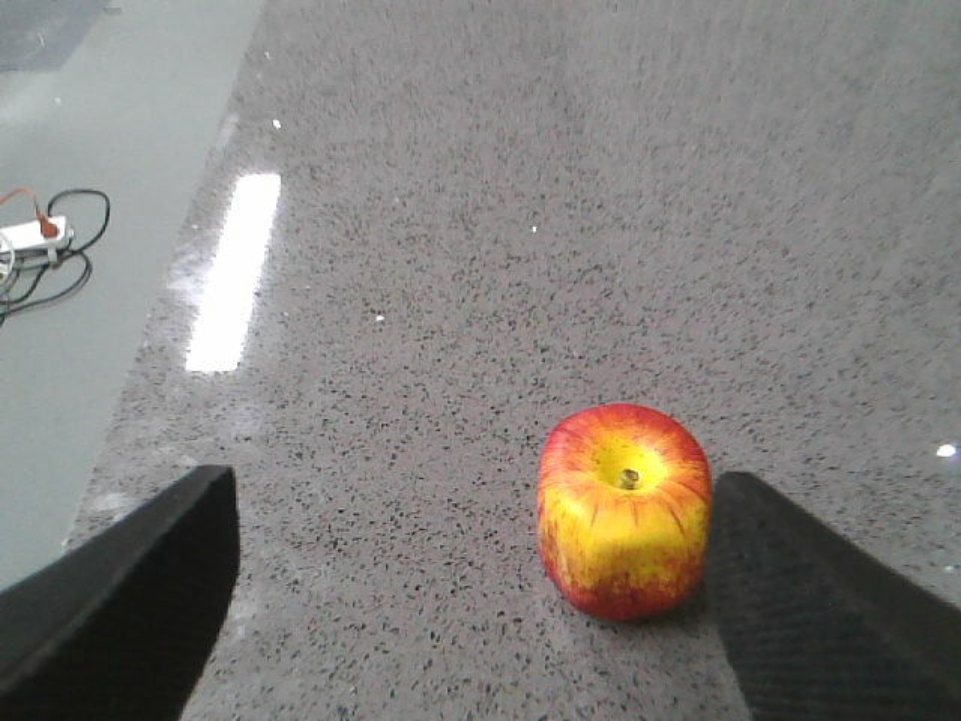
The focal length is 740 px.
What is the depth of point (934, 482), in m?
0.328
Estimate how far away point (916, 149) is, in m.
0.481
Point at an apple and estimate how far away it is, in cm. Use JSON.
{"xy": [625, 473], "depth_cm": 26.4}
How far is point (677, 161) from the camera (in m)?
0.482
